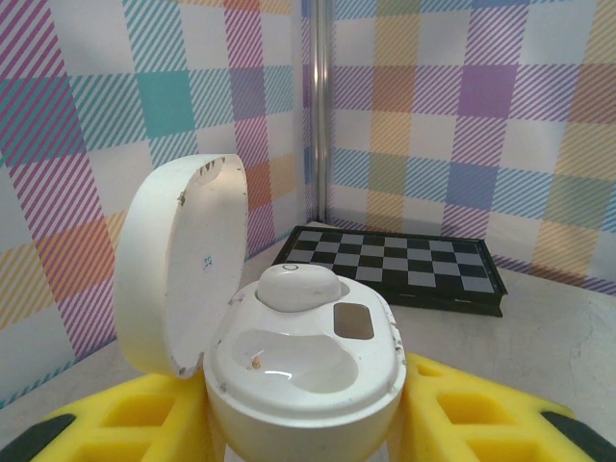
The estimated depth of the surface at (x=17, y=335) from the camera is 0.446 m.
Weighing the seated earbud at (x=297, y=286) against the open white charging case at (x=297, y=384) for camera distance, the nearer is the open white charging case.
The surface at (x=289, y=337) sits 0.075 m from the camera.
The depth of the surface at (x=348, y=59) is 0.791 m.
The real-world distance between the surface at (x=289, y=337) and the surface at (x=363, y=20) is approximately 0.813 m.
Looking at the surface at (x=577, y=359) and the surface at (x=363, y=20), the one further back is the surface at (x=363, y=20).
